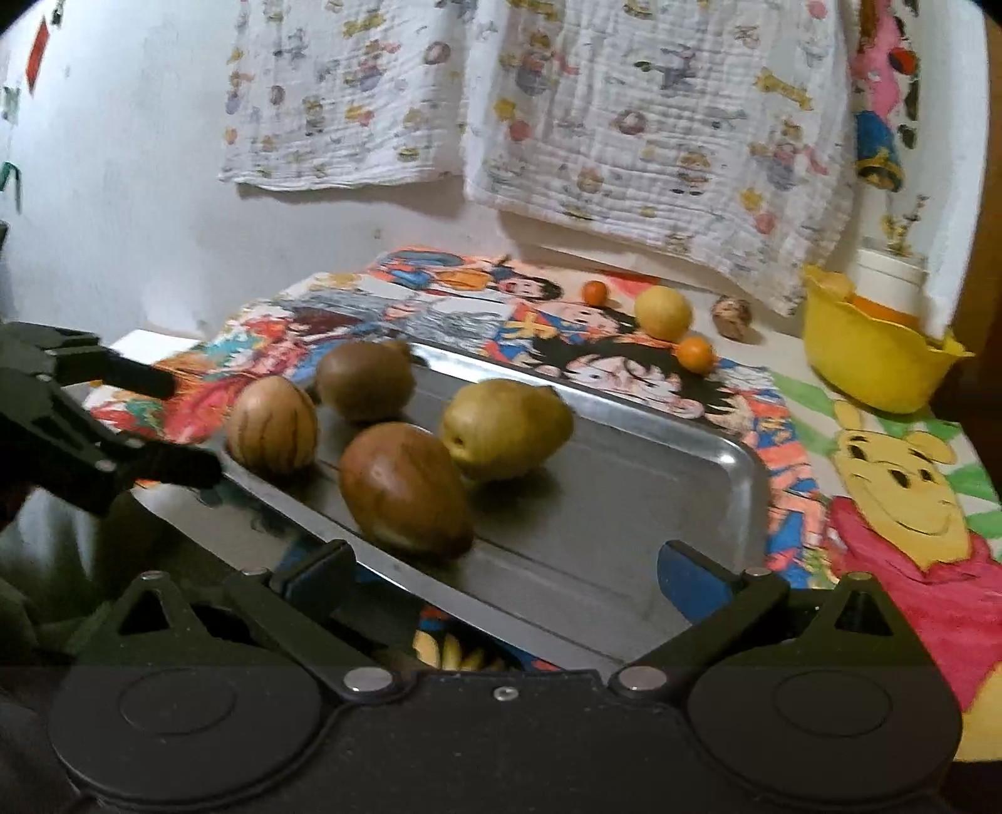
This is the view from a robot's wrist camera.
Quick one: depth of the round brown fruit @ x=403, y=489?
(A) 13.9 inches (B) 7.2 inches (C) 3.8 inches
B
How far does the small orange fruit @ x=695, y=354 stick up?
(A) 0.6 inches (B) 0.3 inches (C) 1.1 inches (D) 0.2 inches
C
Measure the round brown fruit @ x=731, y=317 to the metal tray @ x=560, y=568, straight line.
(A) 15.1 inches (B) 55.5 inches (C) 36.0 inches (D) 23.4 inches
A
